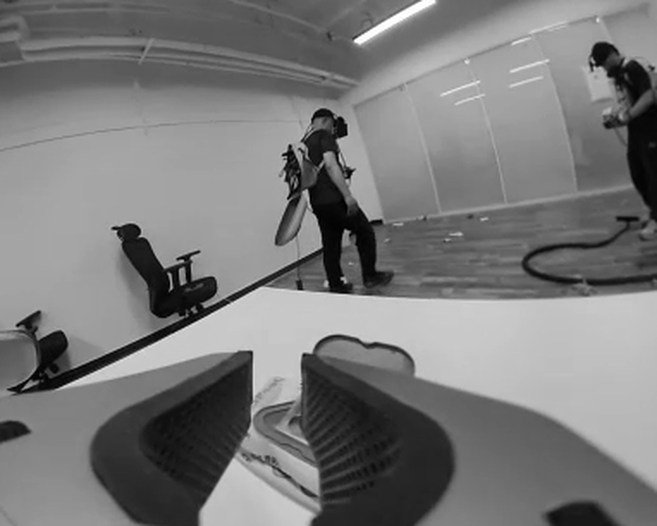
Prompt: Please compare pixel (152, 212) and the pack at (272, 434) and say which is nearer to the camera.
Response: pack at (272, 434)

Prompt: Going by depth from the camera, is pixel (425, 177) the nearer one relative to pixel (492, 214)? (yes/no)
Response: no

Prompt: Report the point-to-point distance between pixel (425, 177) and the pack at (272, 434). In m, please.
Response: 4.50

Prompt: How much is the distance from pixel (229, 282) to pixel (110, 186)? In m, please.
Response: 1.55

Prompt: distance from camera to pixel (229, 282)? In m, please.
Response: 2.68

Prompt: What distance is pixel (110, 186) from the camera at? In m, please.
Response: 1.72

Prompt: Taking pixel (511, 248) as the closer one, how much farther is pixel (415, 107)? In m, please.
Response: 1.50

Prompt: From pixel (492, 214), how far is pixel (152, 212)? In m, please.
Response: 4.21

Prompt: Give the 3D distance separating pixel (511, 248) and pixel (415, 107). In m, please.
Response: 2.78

